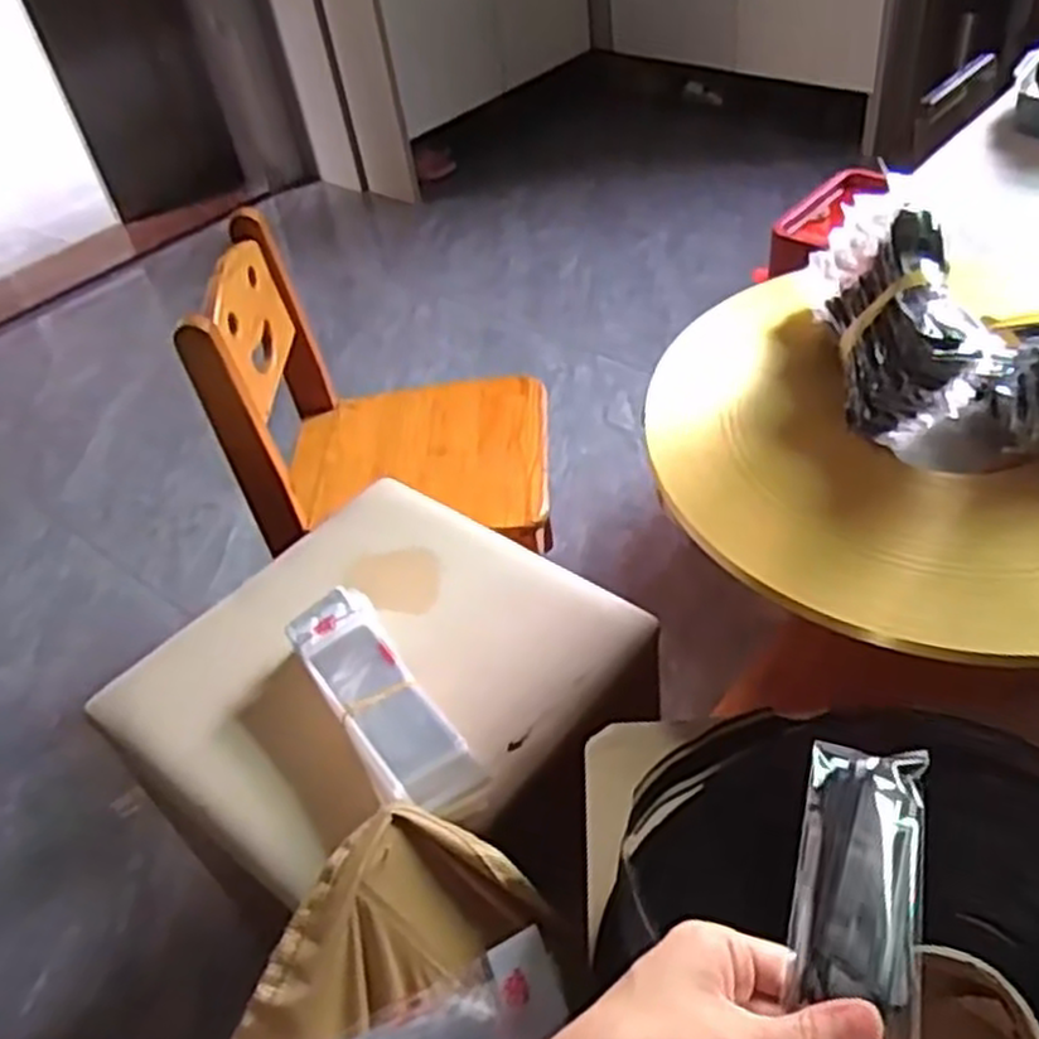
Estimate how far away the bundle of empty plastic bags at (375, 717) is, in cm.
65.5
